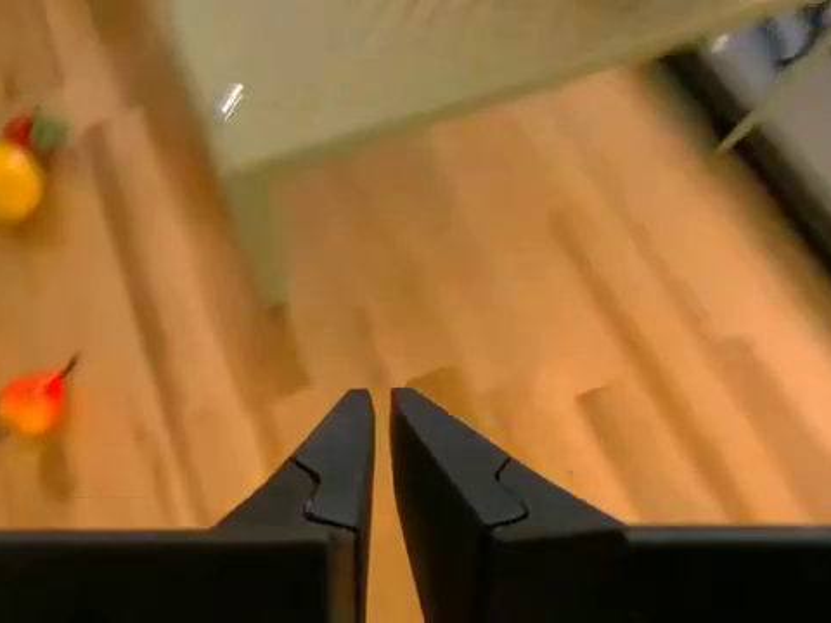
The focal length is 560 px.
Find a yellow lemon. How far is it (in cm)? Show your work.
Position in the image: (2, 172)
Endpoints: (4, 144), (4, 220)
Span in the image = 220 - 144 = 76 px
Real span: about 4.6 cm
Distance from the camera = focal length * real span / span in the image = 560 * 4.6 / 76 = 33.9 cm
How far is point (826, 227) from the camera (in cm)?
34.0
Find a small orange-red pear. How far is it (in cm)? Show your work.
Position in the image: (33, 397)
Endpoints: (34, 374), (54, 428)
Span in the image = sqrt((54 - 34)^2 + (428 - 374)^2) = 58 px
Real span: about 3.1 cm
Distance from the camera = focal length * real span / span in the image = 560 * 3.1 / 58 = 29.9 cm
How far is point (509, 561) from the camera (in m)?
0.05
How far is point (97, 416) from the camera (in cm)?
32.0
